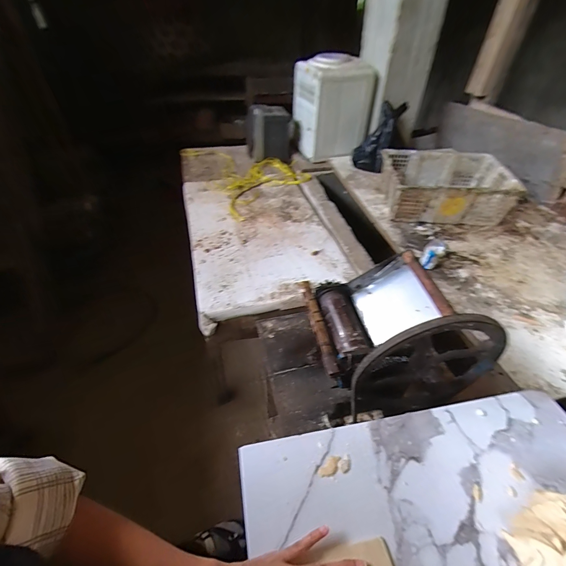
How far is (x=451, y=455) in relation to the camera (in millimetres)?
429

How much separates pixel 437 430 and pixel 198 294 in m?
0.754

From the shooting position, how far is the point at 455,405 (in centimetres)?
48.5

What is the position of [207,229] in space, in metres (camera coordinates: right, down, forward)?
(-0.305, -0.214, 1.244)

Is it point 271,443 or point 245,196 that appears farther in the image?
point 245,196

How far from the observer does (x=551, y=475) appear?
1.340 feet

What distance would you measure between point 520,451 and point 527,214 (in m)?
1.249

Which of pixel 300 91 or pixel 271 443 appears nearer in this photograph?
pixel 271 443

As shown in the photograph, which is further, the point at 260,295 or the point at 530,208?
the point at 530,208

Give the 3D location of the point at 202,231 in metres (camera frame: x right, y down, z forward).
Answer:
(-0.323, -0.208, 1.237)

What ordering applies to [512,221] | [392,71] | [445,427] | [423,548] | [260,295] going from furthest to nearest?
1. [392,71]
2. [512,221]
3. [260,295]
4. [445,427]
5. [423,548]

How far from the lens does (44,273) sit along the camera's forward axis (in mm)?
1571

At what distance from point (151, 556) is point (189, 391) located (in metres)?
1.204

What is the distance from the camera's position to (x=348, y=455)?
424mm

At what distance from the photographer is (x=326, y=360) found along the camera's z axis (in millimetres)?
534

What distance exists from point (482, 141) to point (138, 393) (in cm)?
209.0

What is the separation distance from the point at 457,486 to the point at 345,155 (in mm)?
1539

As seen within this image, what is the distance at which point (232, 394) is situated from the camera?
1331mm

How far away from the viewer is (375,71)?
150.0 centimetres

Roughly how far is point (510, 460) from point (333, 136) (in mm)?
1508

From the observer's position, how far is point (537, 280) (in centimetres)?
101.6

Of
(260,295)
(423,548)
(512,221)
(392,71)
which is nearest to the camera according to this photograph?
(423,548)

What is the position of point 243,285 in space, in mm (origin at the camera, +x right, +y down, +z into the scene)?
(-130, 8, 1021)
